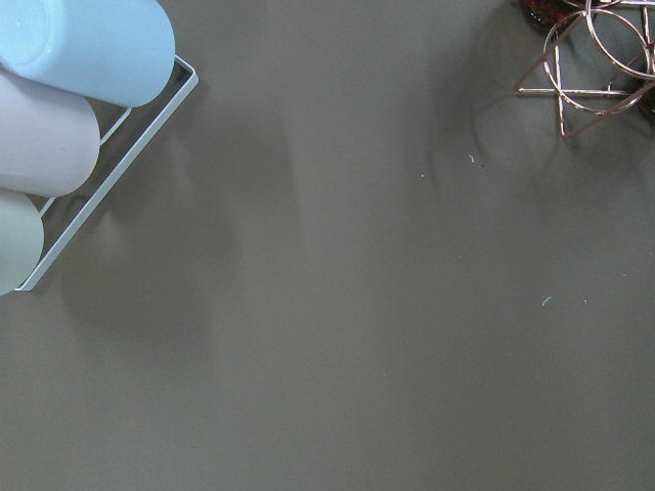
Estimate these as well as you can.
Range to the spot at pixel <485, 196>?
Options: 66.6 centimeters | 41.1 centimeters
41.1 centimeters
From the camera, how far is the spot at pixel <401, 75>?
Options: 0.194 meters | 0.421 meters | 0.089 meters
0.421 meters
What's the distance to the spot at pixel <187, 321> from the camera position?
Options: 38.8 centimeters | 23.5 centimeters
38.8 centimeters
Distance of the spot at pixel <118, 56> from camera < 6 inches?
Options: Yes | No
No
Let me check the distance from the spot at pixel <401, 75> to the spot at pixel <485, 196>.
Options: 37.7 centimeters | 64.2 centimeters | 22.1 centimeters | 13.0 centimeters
13.0 centimeters
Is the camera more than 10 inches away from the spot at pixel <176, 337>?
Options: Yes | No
Yes
